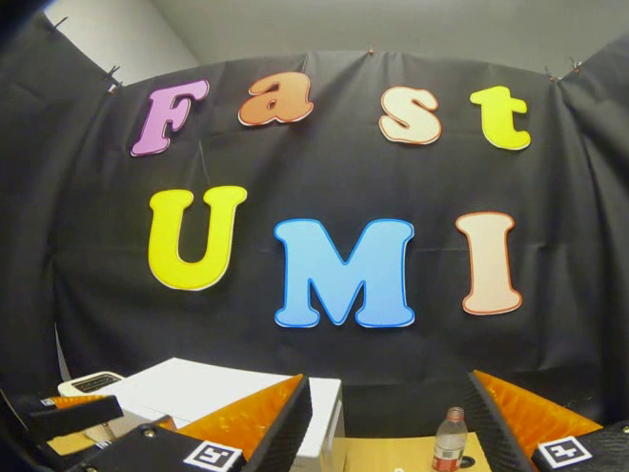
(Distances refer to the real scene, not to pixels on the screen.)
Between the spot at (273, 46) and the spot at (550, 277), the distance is 2313 mm.
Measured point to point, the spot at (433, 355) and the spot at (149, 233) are 873 mm apart.
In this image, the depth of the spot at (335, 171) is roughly 795 mm.
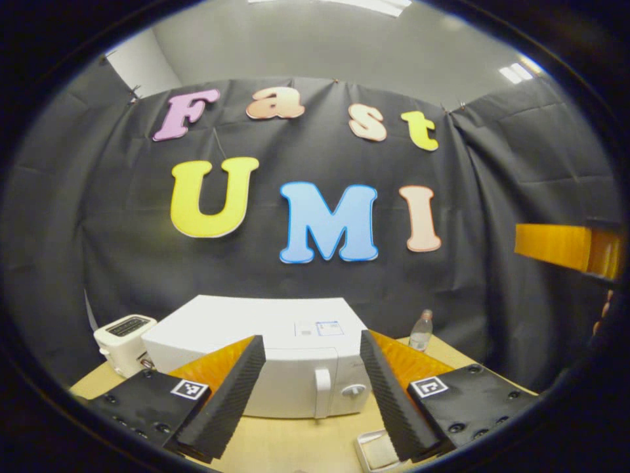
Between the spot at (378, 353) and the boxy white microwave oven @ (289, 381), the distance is 256 mm.
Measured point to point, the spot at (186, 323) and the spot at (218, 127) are 819 mm apart.
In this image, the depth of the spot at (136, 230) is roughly 582 mm.
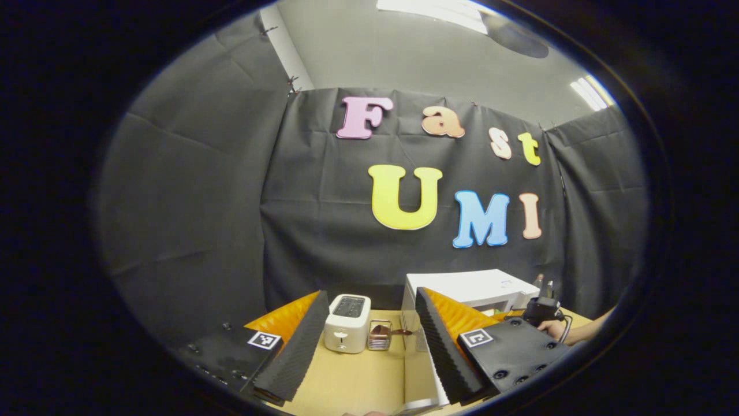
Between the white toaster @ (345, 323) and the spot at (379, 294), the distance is 358 mm.
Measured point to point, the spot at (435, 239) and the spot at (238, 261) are 853 mm apart.
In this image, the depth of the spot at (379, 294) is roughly 758 mm.
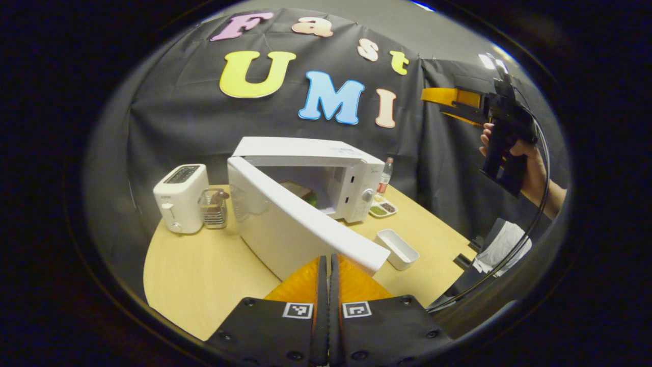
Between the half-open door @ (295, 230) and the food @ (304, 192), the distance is 430 mm.
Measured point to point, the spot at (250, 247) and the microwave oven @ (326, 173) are 389 mm apart.
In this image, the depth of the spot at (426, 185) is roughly 1036 mm.
